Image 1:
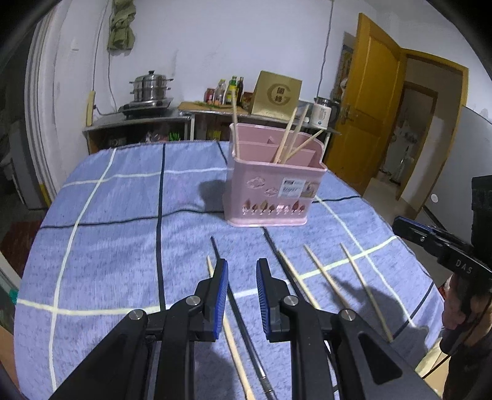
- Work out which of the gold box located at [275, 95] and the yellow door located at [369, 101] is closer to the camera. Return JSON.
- {"estimate": "gold box"}
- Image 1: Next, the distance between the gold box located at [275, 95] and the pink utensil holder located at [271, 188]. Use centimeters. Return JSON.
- {"estimate_cm": 105.3}
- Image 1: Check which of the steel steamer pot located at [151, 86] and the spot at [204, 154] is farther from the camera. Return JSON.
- {"estimate": "steel steamer pot located at [151, 86]"}
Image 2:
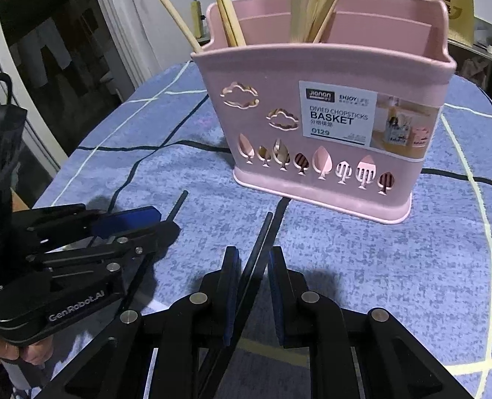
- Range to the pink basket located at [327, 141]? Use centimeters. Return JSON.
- {"estimate_cm": 11.8}
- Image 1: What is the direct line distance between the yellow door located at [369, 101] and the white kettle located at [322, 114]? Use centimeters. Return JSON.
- {"estimate_cm": 61.1}
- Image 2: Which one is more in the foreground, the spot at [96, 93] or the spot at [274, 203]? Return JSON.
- {"estimate": "spot at [274, 203]"}
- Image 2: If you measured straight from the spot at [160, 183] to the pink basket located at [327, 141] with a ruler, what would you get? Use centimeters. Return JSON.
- {"estimate_cm": 15.7}
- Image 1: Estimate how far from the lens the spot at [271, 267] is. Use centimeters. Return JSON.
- {"estimate_cm": 24.6}
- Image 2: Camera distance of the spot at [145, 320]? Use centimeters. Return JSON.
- {"estimate_cm": 7.0}
